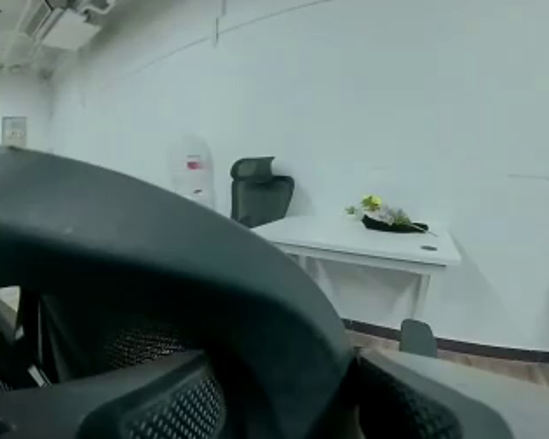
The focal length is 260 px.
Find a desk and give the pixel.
361,241
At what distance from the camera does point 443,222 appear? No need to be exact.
The depth is 1.5 m.
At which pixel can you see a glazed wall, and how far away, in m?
No glazed wall in view, so I can't say.
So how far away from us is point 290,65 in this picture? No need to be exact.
About 1.8 m.
